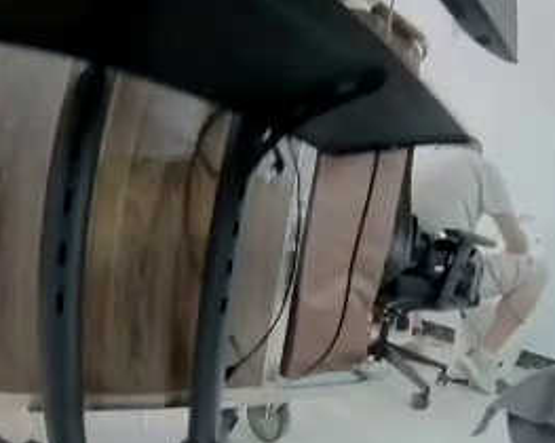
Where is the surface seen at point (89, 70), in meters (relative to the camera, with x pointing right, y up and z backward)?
(-0.206, 0.175, -0.337)

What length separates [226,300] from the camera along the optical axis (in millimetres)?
440

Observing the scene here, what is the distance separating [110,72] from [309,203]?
0.410m

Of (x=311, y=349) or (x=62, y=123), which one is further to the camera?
(x=311, y=349)

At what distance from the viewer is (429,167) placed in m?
1.291

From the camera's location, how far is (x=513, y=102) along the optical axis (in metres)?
2.206

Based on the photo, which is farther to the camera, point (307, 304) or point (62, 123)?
point (307, 304)

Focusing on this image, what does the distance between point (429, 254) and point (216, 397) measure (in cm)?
90.0

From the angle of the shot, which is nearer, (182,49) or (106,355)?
(182,49)

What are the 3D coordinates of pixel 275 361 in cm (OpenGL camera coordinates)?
(-0.9, -29.4, -62.7)

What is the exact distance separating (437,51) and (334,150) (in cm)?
313.1

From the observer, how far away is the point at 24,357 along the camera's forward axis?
0.405m

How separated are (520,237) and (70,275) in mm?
1593

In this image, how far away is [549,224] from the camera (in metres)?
1.786

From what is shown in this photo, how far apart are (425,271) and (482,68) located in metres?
2.479

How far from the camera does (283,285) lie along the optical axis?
2.031 ft

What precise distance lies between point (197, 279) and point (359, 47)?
1.414 feet

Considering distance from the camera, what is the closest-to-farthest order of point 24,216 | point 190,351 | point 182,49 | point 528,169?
point 182,49 < point 24,216 < point 190,351 < point 528,169

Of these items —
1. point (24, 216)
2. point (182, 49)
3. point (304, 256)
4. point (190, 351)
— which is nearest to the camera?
point (182, 49)

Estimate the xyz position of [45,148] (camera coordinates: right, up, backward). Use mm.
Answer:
(-341, 124, -441)

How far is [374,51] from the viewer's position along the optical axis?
0.818 feet

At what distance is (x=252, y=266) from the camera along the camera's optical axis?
585 millimetres

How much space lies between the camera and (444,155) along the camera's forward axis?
1306mm
